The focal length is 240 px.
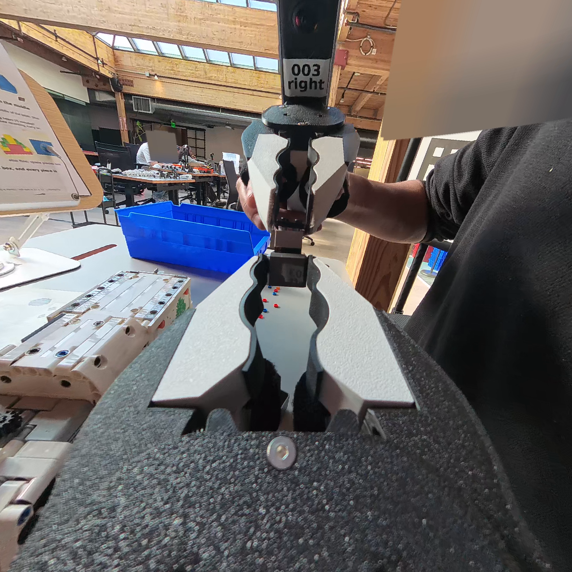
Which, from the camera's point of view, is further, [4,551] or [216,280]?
[216,280]

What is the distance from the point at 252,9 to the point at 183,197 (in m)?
3.186

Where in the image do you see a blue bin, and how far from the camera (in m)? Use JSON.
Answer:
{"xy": [185, 235], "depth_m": 0.492}

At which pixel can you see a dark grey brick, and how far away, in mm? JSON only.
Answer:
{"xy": [288, 274], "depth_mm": 139}

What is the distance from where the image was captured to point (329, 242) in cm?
402.0

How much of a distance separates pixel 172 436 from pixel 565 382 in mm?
218

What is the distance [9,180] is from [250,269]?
46.0 cm

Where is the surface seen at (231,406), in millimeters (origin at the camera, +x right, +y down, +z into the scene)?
(-16, 35, 70)

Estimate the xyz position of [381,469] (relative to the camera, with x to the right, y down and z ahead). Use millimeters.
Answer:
(19, 36, 47)

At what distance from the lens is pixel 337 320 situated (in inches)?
3.55

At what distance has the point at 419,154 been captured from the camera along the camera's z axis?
0.615 m

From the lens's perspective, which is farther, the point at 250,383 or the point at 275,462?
the point at 250,383

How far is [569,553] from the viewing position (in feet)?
0.425

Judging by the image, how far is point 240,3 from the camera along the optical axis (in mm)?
4535

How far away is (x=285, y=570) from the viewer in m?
0.037

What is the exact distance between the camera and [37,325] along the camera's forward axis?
0.296m

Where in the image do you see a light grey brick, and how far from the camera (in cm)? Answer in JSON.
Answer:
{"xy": [286, 239], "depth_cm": 13.7}

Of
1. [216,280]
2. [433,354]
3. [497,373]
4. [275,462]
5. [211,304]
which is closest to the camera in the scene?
[275,462]

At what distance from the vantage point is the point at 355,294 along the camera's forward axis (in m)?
0.103

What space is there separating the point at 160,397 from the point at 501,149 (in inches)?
15.59

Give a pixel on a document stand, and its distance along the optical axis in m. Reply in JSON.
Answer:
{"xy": [85, 171], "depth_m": 0.446}
